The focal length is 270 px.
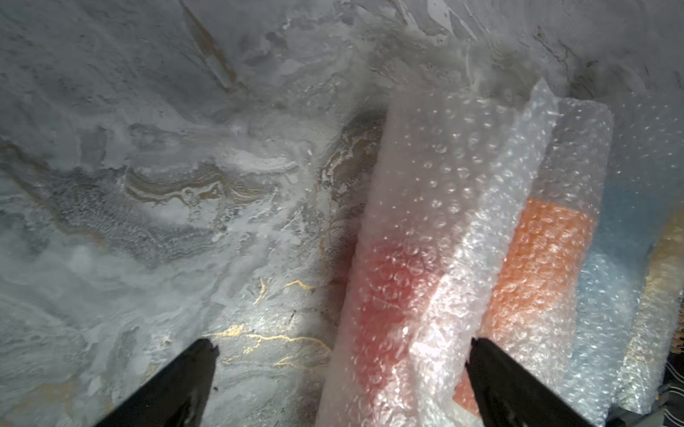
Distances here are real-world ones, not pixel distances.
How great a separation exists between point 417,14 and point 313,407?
320 millimetres

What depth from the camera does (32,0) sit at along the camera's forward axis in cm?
13.4

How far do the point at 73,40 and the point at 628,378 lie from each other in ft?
1.855

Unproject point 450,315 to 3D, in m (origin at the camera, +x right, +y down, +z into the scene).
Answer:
(0.063, 0.056, 0.155)

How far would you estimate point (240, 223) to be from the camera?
18.7 centimetres

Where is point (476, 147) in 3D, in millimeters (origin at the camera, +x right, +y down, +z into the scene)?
(75, -34, 146)

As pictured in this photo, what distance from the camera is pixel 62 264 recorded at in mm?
156

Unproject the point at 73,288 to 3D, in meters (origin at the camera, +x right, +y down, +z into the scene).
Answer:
(-0.158, 0.041, 0.160)

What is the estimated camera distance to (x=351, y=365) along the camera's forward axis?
17.3 centimetres

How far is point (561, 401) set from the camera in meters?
0.066

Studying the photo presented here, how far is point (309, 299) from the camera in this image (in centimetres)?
21.5

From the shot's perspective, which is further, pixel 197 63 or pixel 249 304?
pixel 249 304

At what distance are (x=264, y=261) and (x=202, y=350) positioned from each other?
0.106m

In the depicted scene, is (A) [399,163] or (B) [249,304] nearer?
(A) [399,163]

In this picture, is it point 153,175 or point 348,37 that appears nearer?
point 153,175

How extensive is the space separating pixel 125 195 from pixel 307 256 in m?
0.120

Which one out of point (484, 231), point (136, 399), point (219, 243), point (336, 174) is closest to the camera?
point (136, 399)

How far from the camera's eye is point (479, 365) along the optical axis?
3.60 inches

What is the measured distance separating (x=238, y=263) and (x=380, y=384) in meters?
0.119

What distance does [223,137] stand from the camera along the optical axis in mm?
175

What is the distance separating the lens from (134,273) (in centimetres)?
17.0

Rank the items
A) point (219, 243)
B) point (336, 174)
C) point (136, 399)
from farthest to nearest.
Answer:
point (336, 174) > point (219, 243) > point (136, 399)

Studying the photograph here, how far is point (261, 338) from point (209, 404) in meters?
0.055
